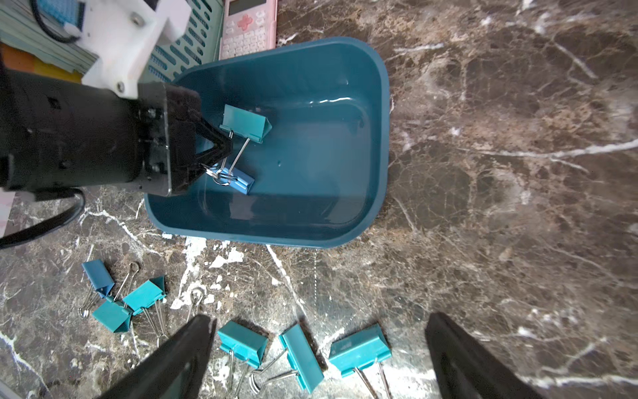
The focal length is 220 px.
For the fingers to line up with the pink calculator at pixel <249, 35>, the hand should shift 0.09 metres to the left.
To face the teal folded-metal binder clip at pixel <362, 349> head-on, the hand should translate 0.04 metres to the right and 0.11 metres down.
The forward distance from the fingertips along the tool axis to the pink calculator at pixel <249, 35> is 0.28 metres.
Ignoring sideways offset, the teal folded-metal binder clip at pixel <362, 349> is ahead of the fingertips along the tool axis by 0.06 metres.
